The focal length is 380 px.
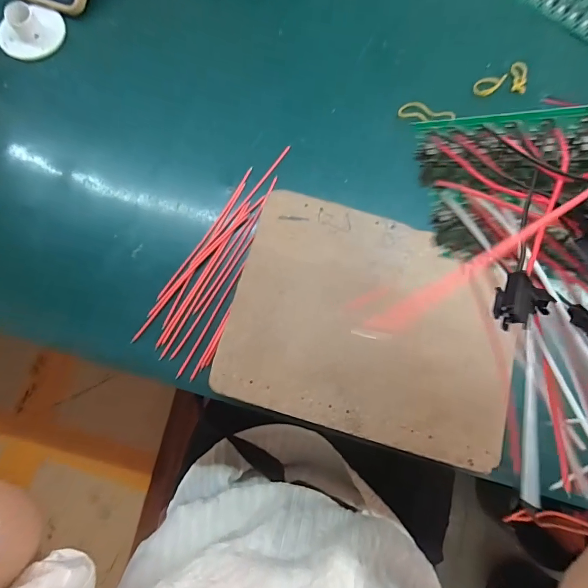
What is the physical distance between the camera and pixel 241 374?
28.4cm

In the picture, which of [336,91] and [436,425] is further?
[336,91]

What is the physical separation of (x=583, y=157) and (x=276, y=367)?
0.217 metres

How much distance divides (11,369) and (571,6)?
36.57 inches

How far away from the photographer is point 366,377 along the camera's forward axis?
282 mm

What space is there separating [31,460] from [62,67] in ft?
2.106

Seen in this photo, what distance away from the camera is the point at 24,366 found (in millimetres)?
652

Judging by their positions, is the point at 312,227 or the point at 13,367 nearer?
the point at 312,227

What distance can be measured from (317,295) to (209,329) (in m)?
0.097

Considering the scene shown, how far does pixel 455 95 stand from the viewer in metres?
0.362

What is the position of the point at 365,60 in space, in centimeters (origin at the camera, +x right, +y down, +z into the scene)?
(7.3, -23.6, 37.2)

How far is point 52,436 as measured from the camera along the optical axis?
686 millimetres

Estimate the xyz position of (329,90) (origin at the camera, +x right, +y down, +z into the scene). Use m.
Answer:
(0.036, -0.203, 0.368)

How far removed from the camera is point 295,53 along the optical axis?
1.246 ft

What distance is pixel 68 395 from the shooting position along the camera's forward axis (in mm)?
680

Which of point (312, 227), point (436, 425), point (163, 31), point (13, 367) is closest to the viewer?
point (436, 425)

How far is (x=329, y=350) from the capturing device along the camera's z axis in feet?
0.943

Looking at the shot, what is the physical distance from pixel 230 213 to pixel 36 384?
0.515 m

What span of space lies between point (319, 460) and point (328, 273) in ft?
0.812

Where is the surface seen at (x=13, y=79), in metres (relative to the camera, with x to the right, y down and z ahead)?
(-0.287, -0.220, 0.378)

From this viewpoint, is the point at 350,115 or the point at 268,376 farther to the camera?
the point at 350,115

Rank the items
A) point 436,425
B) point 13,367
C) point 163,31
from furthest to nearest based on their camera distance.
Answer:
1. point 13,367
2. point 163,31
3. point 436,425

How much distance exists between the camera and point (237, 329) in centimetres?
29.3
